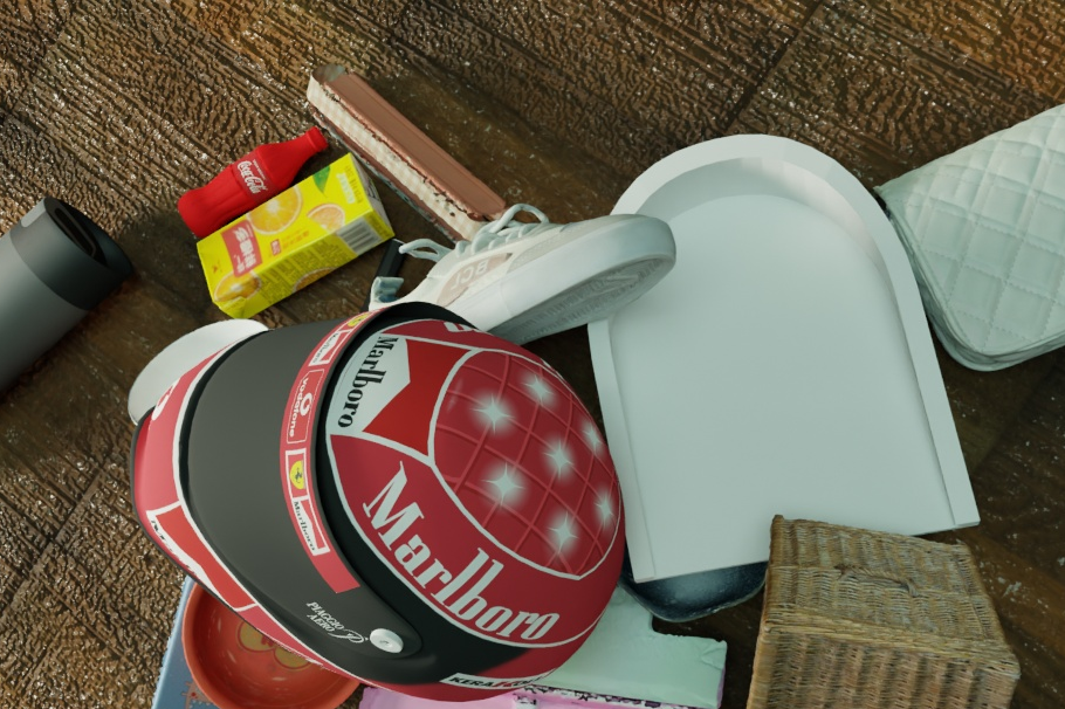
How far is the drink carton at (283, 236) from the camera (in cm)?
77.4
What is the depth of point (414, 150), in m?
0.741
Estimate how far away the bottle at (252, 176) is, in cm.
79.4
